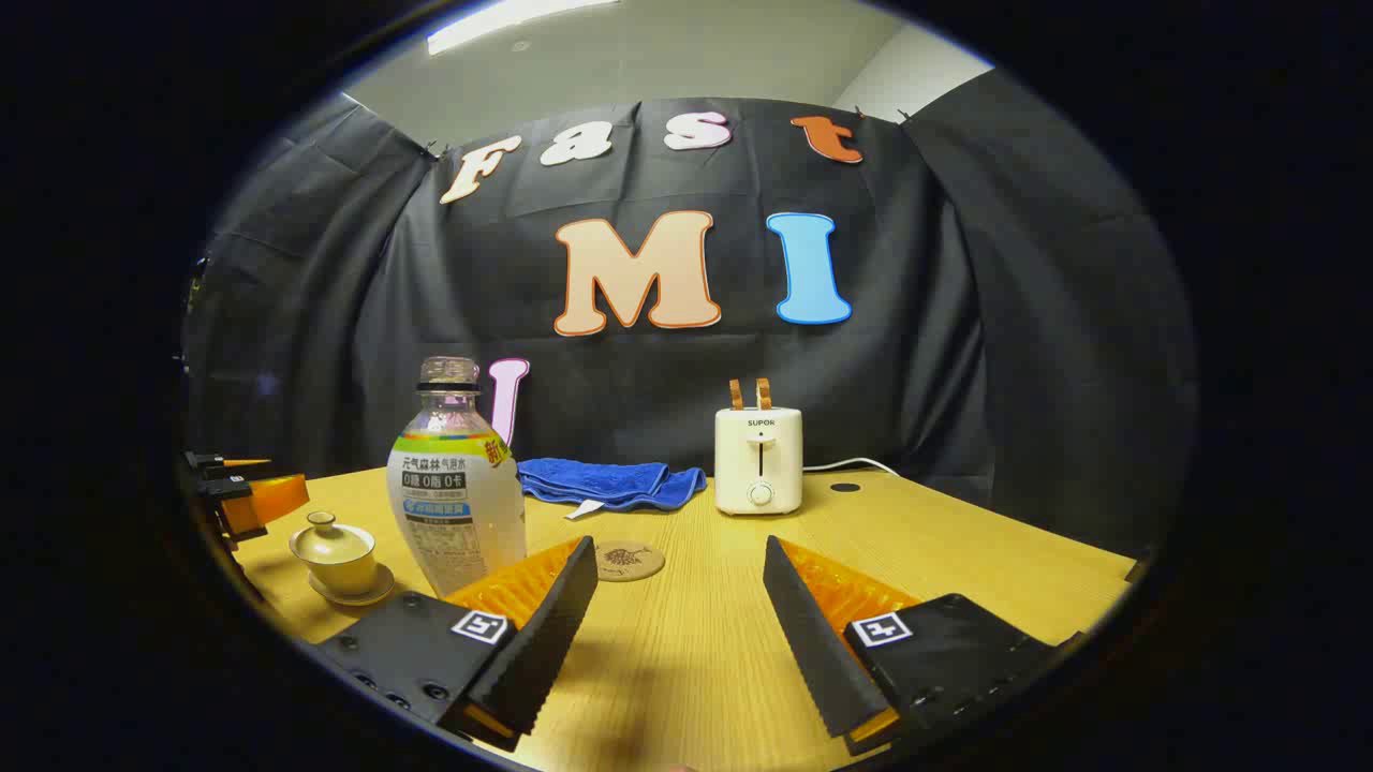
Can you confirm whether the white toaster is narrower than 22 cm?
Answer: yes
With respect to the camera, is the blue towel @ column 564, row 480 moved farther or closer when it's brought to the coaster @ column 631, row 561?
Answer: closer
Answer down or up: on screen, which way is the coaster @ column 631, row 561 from the white toaster?
Answer: down
